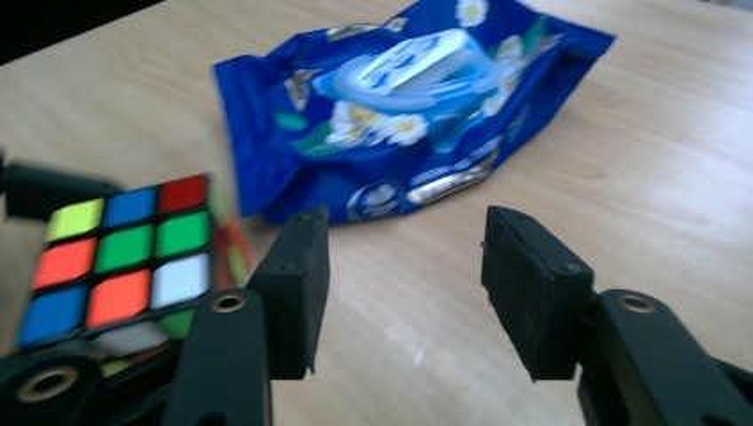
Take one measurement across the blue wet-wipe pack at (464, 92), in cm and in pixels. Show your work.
Physical size ≈ 20.6 cm
Opposite edges: (233, 156), (603, 54)
Size in the image = √((603 - 233)² + (156 - 54)²) = 384 px
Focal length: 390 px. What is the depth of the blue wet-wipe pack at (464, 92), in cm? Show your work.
Distance = focal length · physical size / size in the image = 390 · 20.6 / 384 = 20.9 cm
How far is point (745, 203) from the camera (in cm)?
19.4
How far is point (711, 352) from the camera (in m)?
0.15
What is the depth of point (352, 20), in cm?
33.5
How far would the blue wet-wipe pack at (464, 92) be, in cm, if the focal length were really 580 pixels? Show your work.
Distance = focal length · physical size / size in the image = 580 · 20.6 / 384 = 31.1 cm
